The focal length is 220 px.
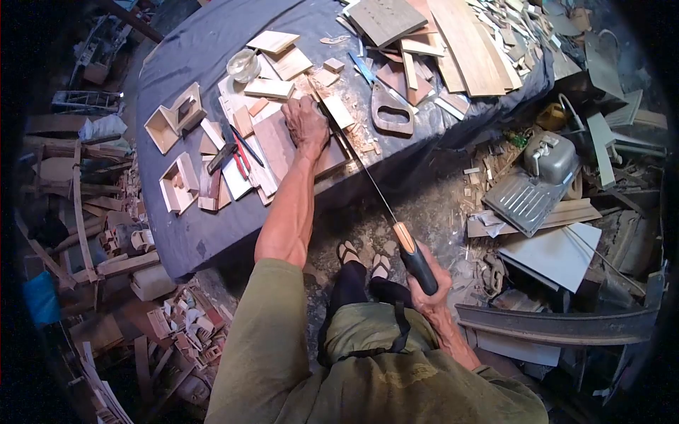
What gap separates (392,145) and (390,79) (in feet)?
0.60

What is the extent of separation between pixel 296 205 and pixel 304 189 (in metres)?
0.04

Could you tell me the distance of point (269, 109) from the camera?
467 millimetres

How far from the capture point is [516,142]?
1.14 m

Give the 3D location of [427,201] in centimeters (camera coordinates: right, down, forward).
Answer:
(47.8, -5.6, 123.3)

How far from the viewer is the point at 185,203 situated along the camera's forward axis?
51.6 centimetres

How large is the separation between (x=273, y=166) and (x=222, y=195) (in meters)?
0.18

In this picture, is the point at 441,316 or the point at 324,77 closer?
the point at 441,316

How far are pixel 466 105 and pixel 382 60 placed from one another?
0.26 meters

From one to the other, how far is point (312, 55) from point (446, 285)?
64.4 cm

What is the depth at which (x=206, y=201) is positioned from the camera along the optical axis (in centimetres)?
48.2

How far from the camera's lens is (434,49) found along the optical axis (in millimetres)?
421

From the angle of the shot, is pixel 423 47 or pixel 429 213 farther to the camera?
pixel 429 213

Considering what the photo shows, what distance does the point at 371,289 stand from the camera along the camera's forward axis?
122.5 centimetres

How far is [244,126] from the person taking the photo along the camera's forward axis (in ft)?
1.52

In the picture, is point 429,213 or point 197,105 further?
point 429,213

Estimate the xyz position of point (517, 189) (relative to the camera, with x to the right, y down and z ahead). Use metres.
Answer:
(1.073, -0.132, 1.054)

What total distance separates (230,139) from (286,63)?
0.25m

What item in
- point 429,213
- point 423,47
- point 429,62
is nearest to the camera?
point 423,47

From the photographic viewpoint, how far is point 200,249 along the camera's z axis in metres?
0.51

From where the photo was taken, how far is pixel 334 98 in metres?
0.45

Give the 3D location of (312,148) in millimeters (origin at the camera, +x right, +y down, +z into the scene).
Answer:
(-64, -114, 389)

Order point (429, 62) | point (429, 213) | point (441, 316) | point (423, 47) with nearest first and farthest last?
point (441, 316)
point (423, 47)
point (429, 62)
point (429, 213)
